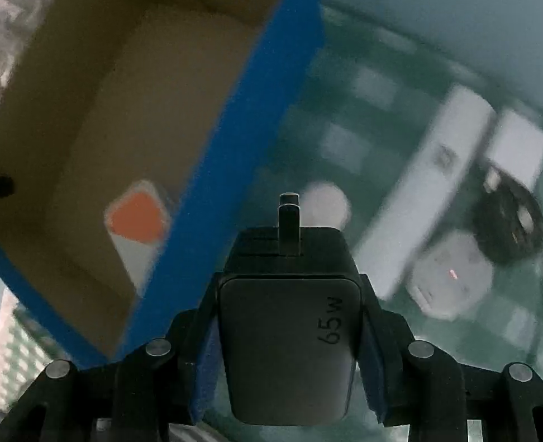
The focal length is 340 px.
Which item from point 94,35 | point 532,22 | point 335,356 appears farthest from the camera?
point 94,35

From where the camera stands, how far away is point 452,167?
0.802ft

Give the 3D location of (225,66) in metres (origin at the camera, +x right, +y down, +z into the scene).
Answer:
(-0.046, -0.148, 0.301)

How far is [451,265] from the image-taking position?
23.4cm

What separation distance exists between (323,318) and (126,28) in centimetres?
36.4

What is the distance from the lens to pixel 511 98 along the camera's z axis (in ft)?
0.787

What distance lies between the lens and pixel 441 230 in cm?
24.9

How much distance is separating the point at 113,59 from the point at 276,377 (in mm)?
361

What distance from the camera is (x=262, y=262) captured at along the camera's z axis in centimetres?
10.6

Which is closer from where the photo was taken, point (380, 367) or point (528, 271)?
point (380, 367)

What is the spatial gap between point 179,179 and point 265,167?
82 mm

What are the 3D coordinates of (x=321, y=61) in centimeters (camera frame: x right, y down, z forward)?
(4.4, -14.5, 28.2)

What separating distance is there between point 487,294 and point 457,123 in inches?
5.82

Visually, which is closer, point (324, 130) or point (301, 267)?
point (301, 267)

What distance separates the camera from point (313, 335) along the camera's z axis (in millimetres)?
99

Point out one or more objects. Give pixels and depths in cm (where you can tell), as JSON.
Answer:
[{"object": "black charger", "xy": [287, 339], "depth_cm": 10.0}, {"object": "white adapter", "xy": [519, 149], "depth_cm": 21.7}, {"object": "long white box", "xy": [433, 177], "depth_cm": 24.9}, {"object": "cloth", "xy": [360, 104], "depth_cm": 27.3}, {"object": "black coiled cable", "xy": [511, 221]}]

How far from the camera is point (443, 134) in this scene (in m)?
0.247

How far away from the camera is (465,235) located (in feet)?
0.770
